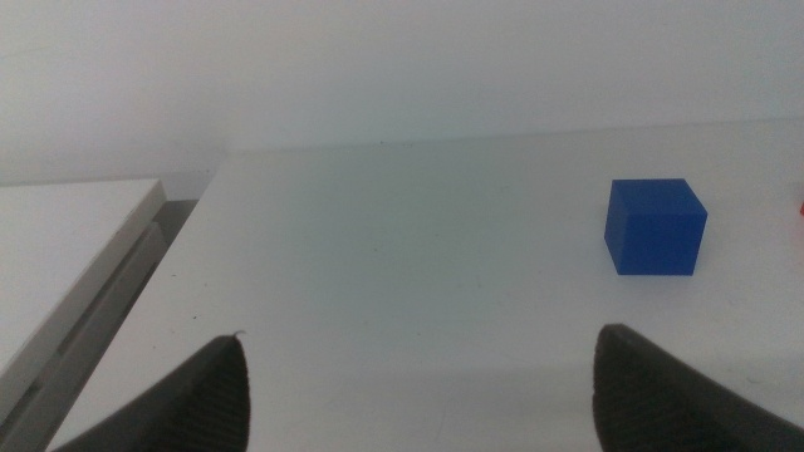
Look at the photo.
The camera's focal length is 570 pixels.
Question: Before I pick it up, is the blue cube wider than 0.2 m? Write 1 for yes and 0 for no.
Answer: 0

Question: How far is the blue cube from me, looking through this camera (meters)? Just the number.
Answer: 0.386

